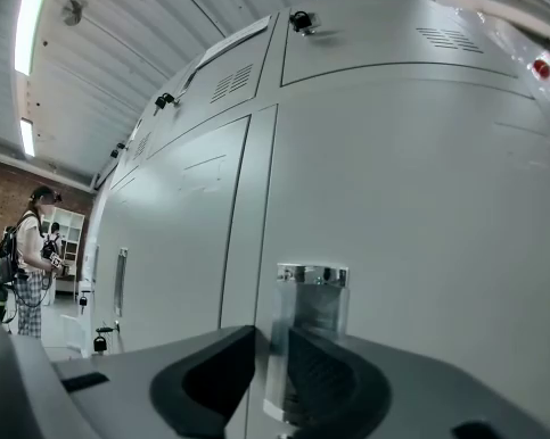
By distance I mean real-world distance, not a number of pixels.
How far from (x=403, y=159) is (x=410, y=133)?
23 millimetres

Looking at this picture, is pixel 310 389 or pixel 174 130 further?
pixel 174 130

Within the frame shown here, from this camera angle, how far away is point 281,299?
9.6 centimetres

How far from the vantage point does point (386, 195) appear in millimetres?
88

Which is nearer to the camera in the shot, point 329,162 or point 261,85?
point 329,162

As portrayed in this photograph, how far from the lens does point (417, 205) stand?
0.08 meters

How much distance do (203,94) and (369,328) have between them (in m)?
0.37

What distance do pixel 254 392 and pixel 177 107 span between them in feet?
1.51

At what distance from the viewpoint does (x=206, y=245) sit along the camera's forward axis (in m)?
0.14

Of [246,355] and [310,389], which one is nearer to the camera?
[310,389]

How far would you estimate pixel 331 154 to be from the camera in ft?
0.37

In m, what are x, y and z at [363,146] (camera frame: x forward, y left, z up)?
(0.103, -0.058, 0.049)

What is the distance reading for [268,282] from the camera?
10.3 centimetres

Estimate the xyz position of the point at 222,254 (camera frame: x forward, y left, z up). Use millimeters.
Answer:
(126, 40, -26)

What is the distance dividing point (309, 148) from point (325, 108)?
0.04 m

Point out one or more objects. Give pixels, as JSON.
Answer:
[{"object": "person", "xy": [31, 259]}, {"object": "locker door", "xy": [443, 228]}]

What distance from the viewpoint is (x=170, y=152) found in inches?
9.13

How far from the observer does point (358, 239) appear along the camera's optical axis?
0.09 m
